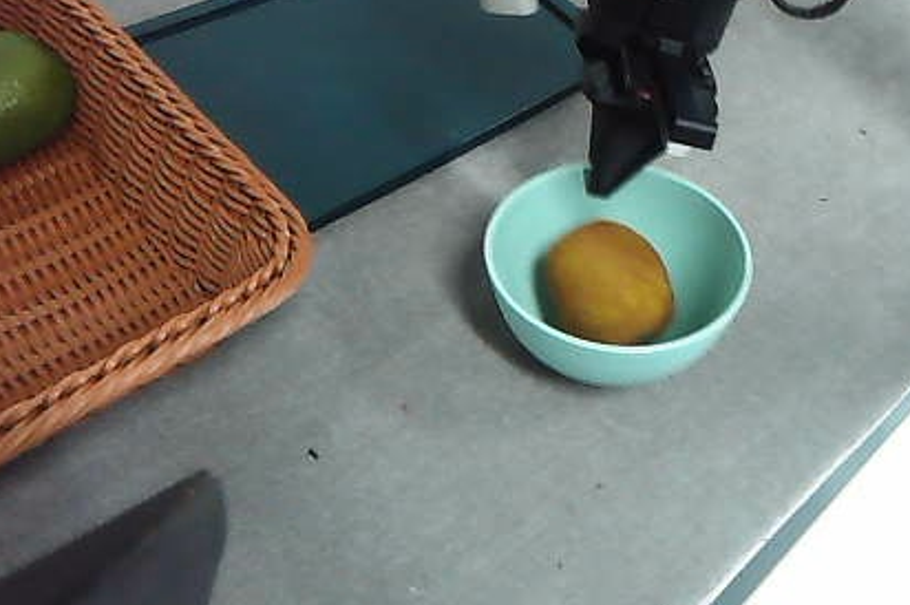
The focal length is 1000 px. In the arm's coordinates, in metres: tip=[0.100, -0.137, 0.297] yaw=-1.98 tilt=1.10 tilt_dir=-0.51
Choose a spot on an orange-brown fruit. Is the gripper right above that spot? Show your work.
Orange-brown fruit: at (608, 281)
Where the gripper would land: below the picture
Error right in the picture ≈ 0.048 m
Error up in the picture ≈ 0.237 m
Picture right, in the arm's axes = (cos(yaw), sin(yaw)) = (cos(-1.98), sin(-1.98)) = (-0.398, -0.917)
Picture up, in the arm's axes = (-sin(yaw), cos(yaw)) = (0.917, -0.398)
Move = error right * picture right + error up * picture up = 0.048 * (-0.398, -0.917) + 0.237 * (0.917, -0.398) = (0.198, -0.138) m
Target = tip + move = (0.100, -0.137) + (0.198, -0.138) = (0.298, -0.275) m
Distance to move = sqrt(0.198^2 + (-0.138)^2) = 0.241 m
Lined up (within 0.02 m)? 0.241 >= 0.02, so no
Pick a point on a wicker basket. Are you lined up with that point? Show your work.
Wicker basket: at (32, 272)
Where the gripper would land: below the picture
Error right in the picture ≈ -0.198 m
Error up in the picture ≈ 0.222 m
Picture right, in the arm's axes = (cos(yaw), sin(yaw)) = (cos(-1.98), sin(-1.98)) = (-0.398, -0.917)
Picture up, in the arm's axes = (-sin(yaw), cos(yaw)) = (0.917, -0.398)
Move = error right * picture right + error up * picture up = -0.198 * (-0.398, -0.917) + 0.222 * (0.917, -0.398) = (0.282, 0.093) m
Target = tip + move = (0.100, -0.137) + (0.282, 0.093) = (0.382, -0.044) m
Distance to move = sqrt(0.282^2 + 0.093^2) = 0.297 m
Lined up (within 0.02 m)? 0.297 >= 0.02, so no
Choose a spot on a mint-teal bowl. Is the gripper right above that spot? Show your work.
Mint-teal bowl: at (509, 272)
Where the gripper would land: below the picture
Error right in the picture ≈ 0.003 m
Error up in the picture ≈ 0.242 m
Picture right, in the arm's axes = (cos(yaw), sin(yaw)) = (cos(-1.98), sin(-1.98)) = (-0.398, -0.917)
Picture up, in the arm's axes = (-sin(yaw), cos(yaw)) = (0.917, -0.398)
Move = error right * picture right + error up * picture up = 0.003 * (-0.398, -0.917) + 0.242 * (0.917, -0.398) = (0.221, -0.099) m
Target = tip + move = (0.100, -0.137) + (0.221, -0.099) = (0.321, -0.236) m
Distance to move = sqrt(0.221^2 + (-0.099)^2) = 0.242 m
Lined up (within 0.02 m)? 0.242 >= 0.02, so no
